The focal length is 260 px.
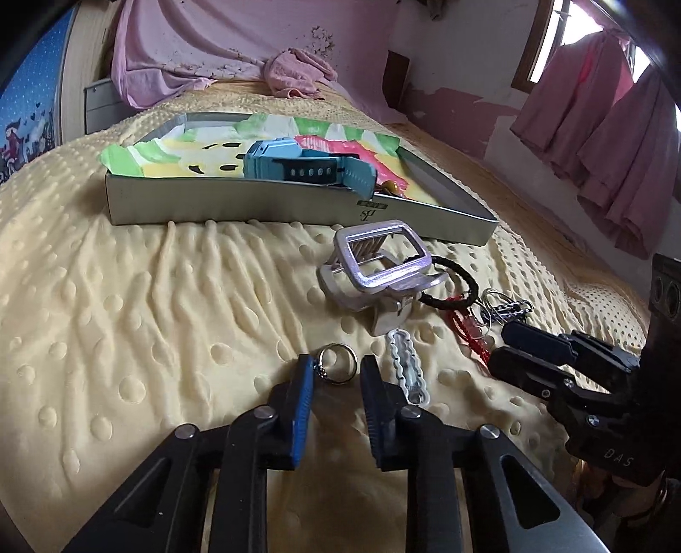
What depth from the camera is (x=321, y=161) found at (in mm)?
153

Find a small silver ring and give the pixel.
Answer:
(337, 369)

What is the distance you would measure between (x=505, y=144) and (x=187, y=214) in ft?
4.380

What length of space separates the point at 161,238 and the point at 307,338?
10.4 centimetres

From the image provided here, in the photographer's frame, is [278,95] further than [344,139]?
Yes

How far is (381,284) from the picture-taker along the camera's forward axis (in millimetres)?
120

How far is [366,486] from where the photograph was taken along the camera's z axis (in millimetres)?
81

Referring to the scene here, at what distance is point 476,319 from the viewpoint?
16.2cm

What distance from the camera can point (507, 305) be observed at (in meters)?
0.180

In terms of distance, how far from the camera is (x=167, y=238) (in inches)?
4.95

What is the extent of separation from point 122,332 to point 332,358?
95mm

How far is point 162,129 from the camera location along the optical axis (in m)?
0.198

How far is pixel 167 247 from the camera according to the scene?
0.120 metres

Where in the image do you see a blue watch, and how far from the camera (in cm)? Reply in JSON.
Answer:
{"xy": [307, 166], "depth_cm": 15.3}

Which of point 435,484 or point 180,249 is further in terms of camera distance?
point 180,249

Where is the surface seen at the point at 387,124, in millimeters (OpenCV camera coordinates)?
(282, -953, 1204)

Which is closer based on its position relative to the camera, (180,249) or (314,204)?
(180,249)

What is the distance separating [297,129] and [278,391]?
0.354m

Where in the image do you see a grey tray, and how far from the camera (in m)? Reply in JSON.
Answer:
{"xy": [264, 204], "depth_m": 0.150}

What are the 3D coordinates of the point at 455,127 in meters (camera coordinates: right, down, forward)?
(0.665, -0.947, 1.135)
